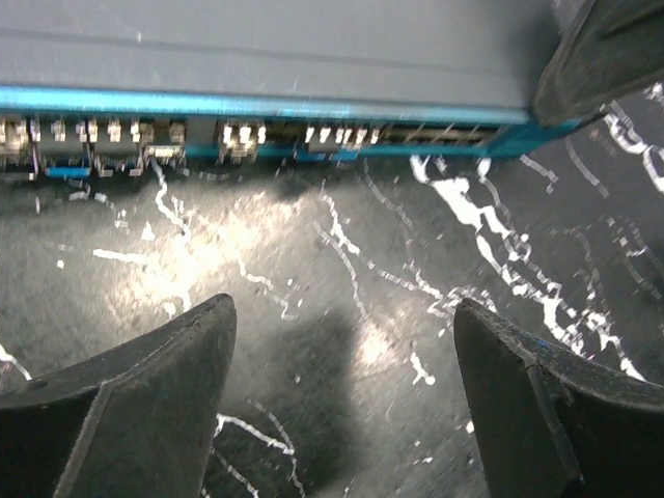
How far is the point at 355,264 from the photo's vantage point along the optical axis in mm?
192

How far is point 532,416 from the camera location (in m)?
0.085

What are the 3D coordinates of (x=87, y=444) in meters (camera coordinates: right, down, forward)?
(-0.036, 0.029, 0.068)

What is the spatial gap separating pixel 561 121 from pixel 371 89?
0.265 ft

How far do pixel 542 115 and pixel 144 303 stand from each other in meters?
0.170

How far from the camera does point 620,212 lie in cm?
25.5

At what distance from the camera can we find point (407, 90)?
0.541 feet

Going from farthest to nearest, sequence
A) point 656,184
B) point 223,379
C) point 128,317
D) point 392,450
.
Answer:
1. point 656,184
2. point 392,450
3. point 128,317
4. point 223,379

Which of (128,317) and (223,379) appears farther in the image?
(128,317)

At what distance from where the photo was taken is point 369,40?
0.539 ft

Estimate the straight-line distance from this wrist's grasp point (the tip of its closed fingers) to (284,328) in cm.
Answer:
3.7

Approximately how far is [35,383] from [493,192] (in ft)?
0.675

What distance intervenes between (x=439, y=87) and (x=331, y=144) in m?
0.047

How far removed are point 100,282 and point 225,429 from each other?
68 millimetres

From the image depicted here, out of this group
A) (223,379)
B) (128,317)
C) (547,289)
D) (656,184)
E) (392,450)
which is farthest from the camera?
(656,184)

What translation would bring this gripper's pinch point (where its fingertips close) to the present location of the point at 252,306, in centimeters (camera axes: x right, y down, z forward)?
(-3.4, 0.3, 2.5)

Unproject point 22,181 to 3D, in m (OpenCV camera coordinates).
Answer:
(-0.106, -0.023, 0.157)

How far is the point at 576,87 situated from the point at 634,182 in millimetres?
135

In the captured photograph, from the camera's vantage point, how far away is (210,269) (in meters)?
0.172

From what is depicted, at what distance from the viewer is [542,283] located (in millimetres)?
224

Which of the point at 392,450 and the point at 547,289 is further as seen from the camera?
the point at 547,289

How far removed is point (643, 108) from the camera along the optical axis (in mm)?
283

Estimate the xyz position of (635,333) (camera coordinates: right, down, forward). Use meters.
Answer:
(0.169, 0.047, 0.239)

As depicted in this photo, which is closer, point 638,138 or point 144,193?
point 144,193

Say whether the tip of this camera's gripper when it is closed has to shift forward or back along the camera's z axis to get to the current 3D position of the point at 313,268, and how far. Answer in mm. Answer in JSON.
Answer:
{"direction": "forward", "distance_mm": 37}

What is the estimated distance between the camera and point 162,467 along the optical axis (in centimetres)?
9.3

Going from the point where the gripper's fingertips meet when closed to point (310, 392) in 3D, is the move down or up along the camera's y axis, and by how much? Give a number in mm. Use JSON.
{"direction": "down", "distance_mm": 37}
